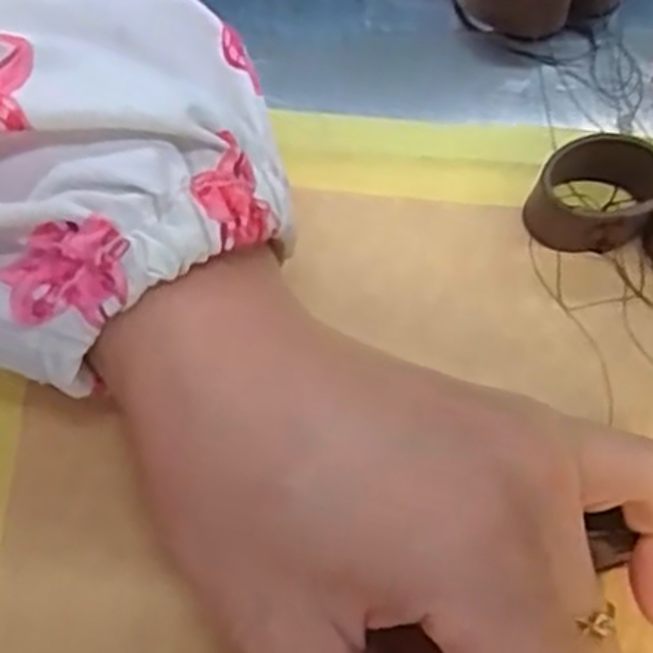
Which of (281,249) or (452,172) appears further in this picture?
(452,172)

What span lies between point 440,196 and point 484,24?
2.37 inches

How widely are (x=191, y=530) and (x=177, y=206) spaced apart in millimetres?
60

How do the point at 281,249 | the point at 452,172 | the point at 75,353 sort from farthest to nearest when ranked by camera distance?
the point at 452,172 → the point at 281,249 → the point at 75,353

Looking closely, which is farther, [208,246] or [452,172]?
[452,172]

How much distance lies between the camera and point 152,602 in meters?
0.197

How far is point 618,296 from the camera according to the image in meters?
0.238

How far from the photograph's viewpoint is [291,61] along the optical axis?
305mm

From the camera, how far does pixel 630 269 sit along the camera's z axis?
24.3cm

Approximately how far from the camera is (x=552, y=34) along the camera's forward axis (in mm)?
272

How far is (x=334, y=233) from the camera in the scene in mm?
237

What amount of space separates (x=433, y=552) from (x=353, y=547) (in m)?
0.013

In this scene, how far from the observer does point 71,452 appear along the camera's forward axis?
0.695ft

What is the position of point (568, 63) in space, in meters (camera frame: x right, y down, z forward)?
(0.067, -0.073, 0.272)

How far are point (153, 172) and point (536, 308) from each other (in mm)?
106

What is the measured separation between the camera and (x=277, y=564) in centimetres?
16.1

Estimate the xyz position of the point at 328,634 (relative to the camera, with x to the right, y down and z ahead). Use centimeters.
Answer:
(0.0, 5.5, 16.6)

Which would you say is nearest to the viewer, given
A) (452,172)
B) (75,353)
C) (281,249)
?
(75,353)

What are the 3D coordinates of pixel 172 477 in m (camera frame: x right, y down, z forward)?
(-0.028, 0.028, 0.170)

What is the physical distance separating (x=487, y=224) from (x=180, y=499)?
11.7cm

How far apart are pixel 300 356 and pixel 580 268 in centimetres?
9.9

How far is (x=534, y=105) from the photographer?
27.2 cm

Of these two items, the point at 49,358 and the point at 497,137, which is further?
the point at 497,137
